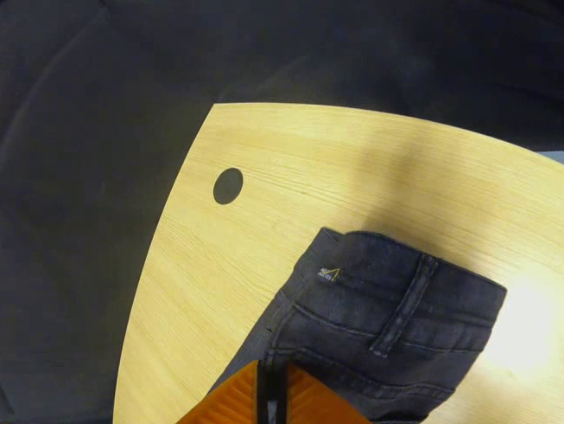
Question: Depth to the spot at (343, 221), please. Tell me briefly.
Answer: Roughly 26.7 cm.

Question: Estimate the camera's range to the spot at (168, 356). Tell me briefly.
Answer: Around 35.3 cm.

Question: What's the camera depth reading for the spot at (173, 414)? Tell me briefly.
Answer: About 31.4 cm from the camera.

